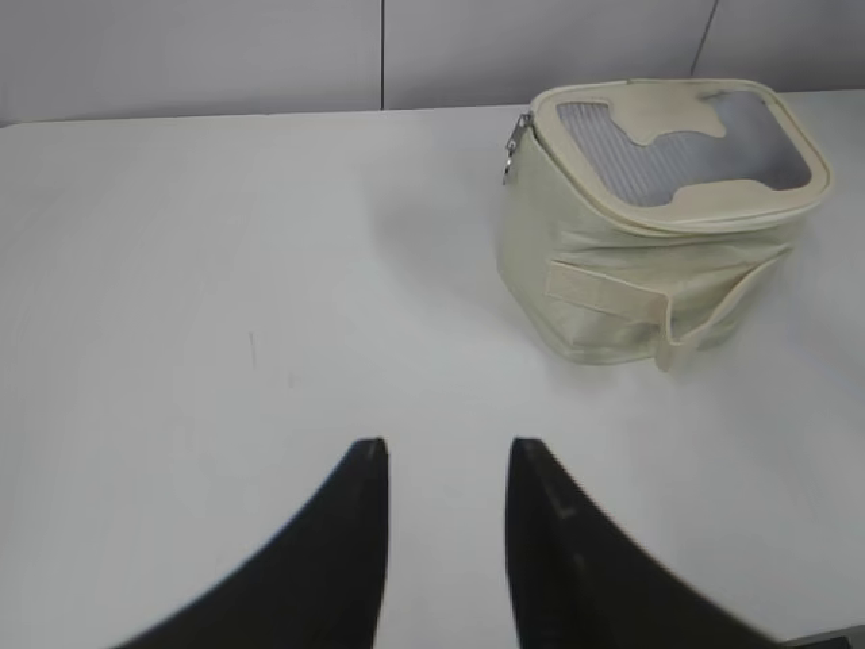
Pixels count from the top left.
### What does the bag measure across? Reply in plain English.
Roughly 19.5 cm.

